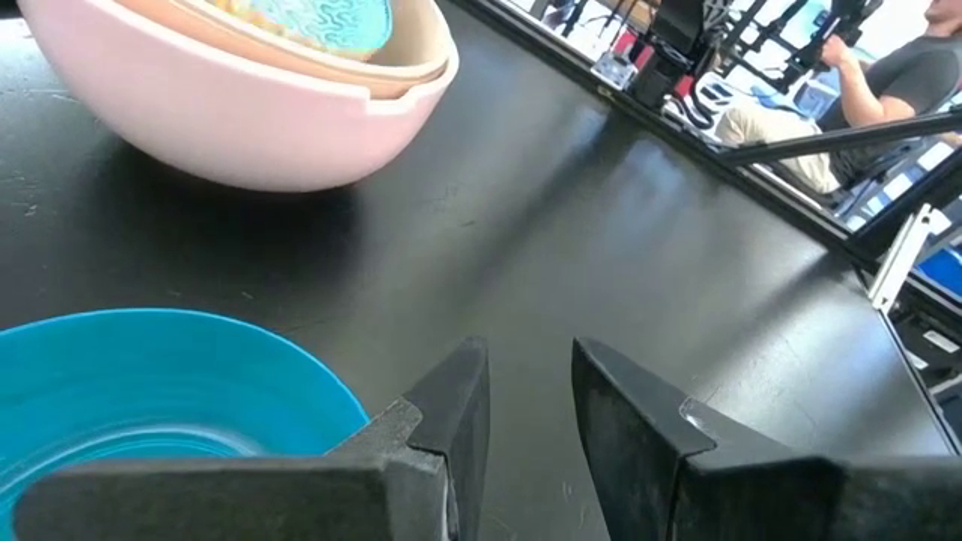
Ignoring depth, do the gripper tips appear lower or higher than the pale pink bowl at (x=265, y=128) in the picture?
lower
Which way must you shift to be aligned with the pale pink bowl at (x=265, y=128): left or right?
left
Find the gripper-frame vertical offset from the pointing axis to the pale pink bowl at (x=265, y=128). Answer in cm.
4.5 centimetres up
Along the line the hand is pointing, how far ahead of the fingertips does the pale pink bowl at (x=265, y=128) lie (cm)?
10.5 centimetres
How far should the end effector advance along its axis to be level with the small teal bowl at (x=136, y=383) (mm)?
39 millimetres
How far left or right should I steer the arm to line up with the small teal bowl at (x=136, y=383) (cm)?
12.4 centimetres to the left
